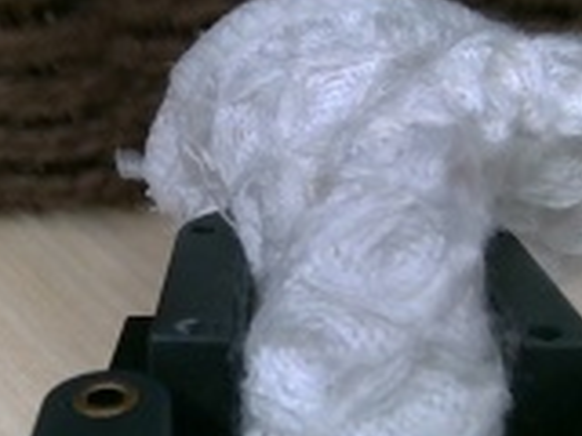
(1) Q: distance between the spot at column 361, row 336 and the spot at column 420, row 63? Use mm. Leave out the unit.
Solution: 28
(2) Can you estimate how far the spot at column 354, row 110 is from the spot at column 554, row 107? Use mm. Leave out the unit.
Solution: 21
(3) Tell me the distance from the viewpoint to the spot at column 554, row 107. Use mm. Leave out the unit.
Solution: 81
